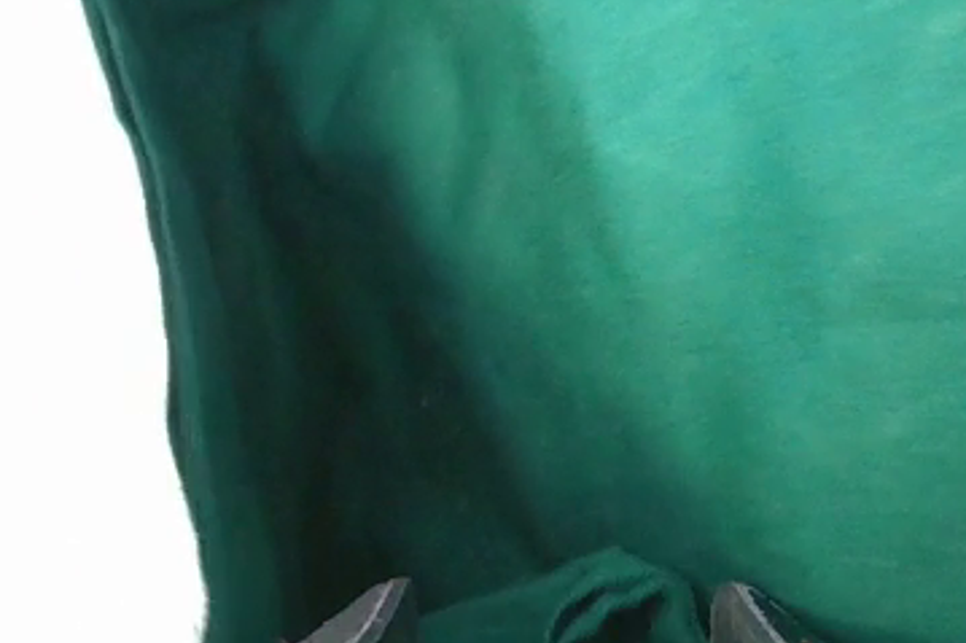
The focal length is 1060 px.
Distance from the fingertips to the green cloth seen at (873, 216): 0.07 metres.
